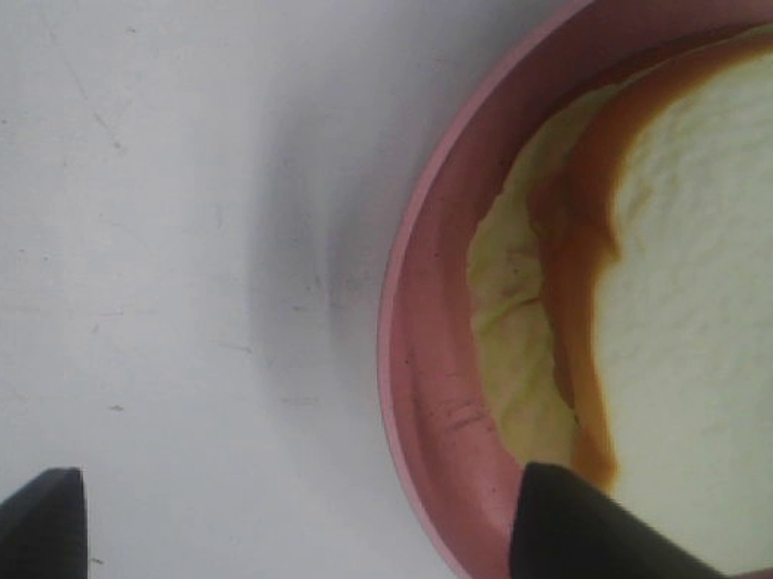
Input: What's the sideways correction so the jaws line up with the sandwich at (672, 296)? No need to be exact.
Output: 9 centimeters right.
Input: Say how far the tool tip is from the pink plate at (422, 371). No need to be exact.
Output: The pink plate at (422, 371) is 11 centimeters away.
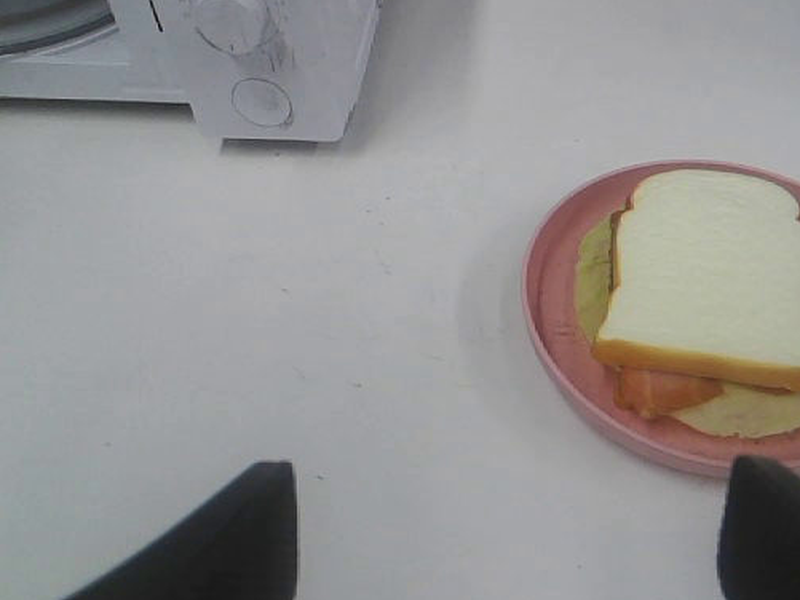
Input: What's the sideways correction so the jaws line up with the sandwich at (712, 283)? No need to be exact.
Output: 11 centimeters right.
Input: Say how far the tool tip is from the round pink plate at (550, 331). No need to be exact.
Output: The round pink plate at (550, 331) is 32 centimeters away.
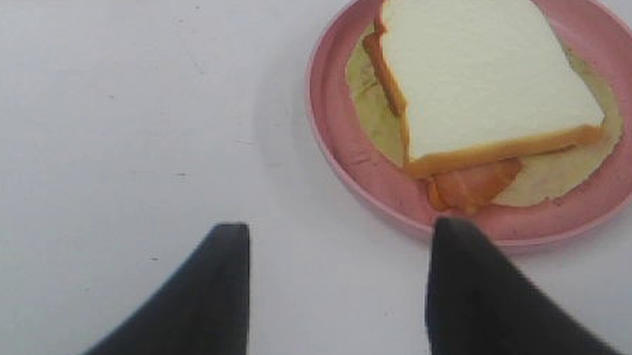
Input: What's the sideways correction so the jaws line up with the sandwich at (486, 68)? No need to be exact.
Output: 9 centimeters right.
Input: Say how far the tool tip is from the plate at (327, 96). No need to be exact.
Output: The plate at (327, 96) is 32 centimeters away.
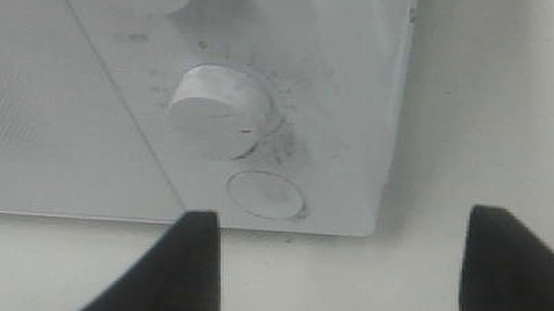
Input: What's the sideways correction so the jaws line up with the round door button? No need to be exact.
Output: 3 centimeters left.
